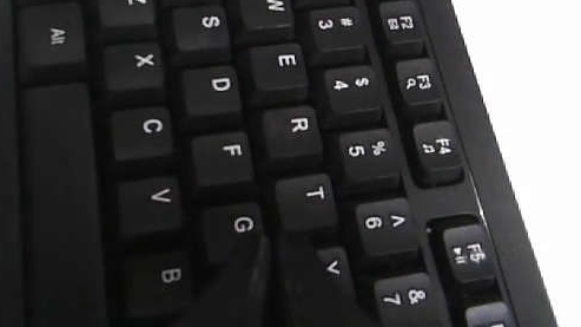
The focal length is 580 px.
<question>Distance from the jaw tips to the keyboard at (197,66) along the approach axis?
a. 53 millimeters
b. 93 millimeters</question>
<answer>a</answer>
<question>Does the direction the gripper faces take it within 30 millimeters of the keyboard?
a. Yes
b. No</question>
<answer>b</answer>
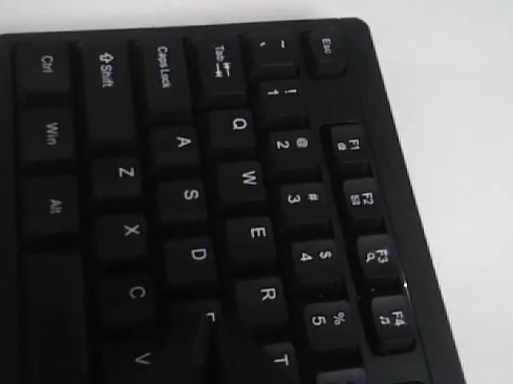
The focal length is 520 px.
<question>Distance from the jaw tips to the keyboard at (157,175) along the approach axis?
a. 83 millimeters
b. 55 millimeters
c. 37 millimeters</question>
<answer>b</answer>
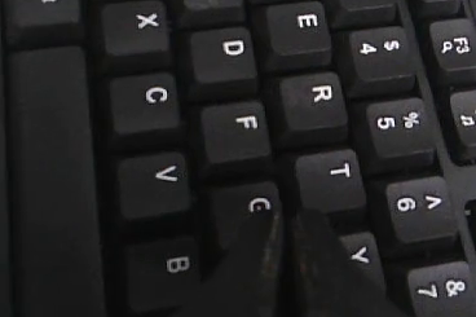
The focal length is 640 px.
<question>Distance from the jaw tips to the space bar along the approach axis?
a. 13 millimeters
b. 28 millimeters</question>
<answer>a</answer>
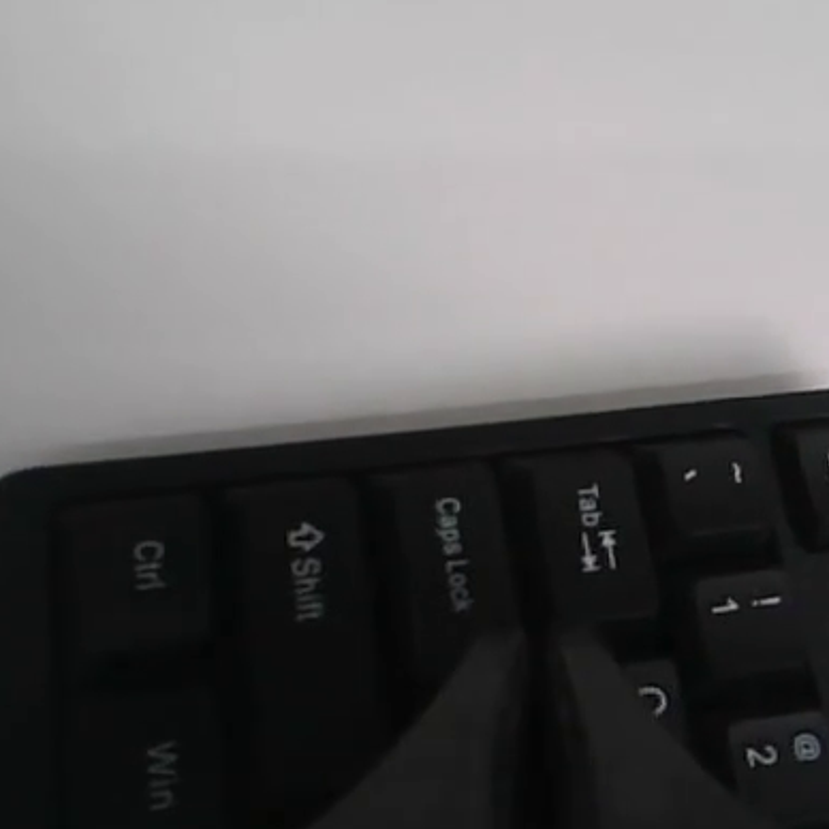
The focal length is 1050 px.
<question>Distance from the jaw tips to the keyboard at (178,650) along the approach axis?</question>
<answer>10 millimeters</answer>
